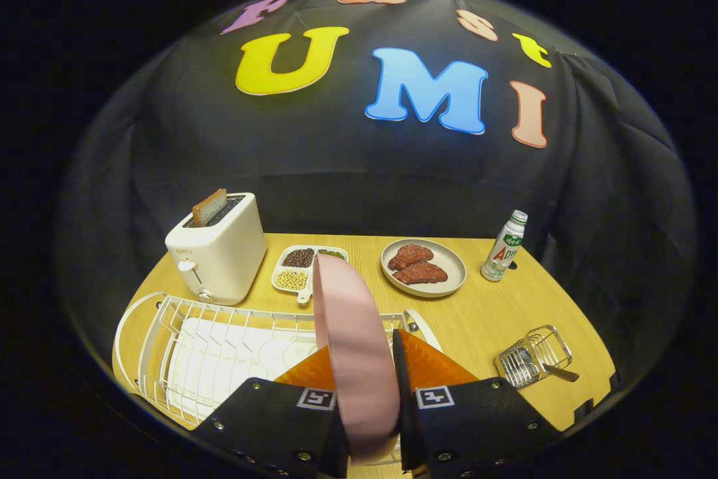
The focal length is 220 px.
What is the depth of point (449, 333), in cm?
35.9
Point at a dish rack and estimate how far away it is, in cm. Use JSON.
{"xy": [213, 346], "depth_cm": 25.0}
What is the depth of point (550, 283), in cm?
51.4
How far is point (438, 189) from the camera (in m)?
0.652
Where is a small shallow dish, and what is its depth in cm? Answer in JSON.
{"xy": [445, 260], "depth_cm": 57.0}
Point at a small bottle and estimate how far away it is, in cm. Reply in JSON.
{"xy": [508, 242], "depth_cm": 44.8}
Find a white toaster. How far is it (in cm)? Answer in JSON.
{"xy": [216, 250], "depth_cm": 28.1}
